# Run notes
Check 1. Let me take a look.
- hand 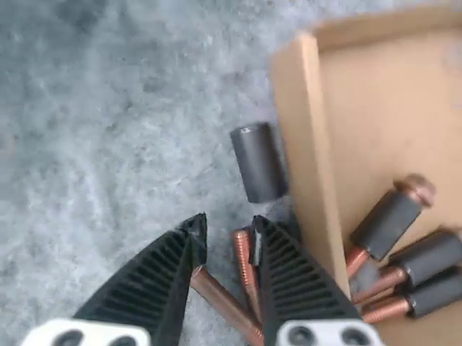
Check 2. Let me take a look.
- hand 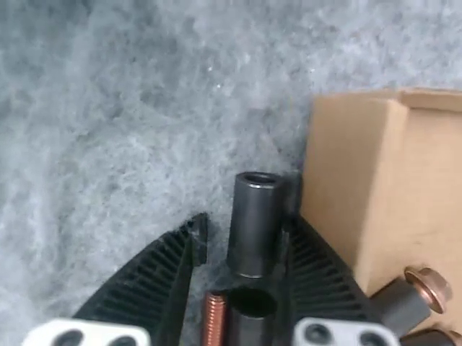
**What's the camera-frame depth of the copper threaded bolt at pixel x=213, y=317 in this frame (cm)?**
12.6 cm

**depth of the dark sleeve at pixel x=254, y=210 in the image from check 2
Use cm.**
11.4 cm

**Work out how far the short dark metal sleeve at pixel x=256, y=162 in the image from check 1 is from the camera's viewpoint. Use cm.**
14.9 cm

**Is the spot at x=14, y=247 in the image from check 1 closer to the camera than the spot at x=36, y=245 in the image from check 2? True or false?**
false

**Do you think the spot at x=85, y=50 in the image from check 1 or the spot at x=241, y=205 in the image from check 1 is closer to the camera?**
the spot at x=85, y=50 in the image from check 1

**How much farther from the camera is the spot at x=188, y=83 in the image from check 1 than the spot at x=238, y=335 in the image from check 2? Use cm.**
2.6 cm

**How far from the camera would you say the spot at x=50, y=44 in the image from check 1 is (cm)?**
13.5 cm

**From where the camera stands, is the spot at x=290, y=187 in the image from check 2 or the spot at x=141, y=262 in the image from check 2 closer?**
the spot at x=141, y=262 in the image from check 2

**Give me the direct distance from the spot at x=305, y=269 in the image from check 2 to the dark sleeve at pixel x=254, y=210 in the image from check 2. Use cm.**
2.7 cm

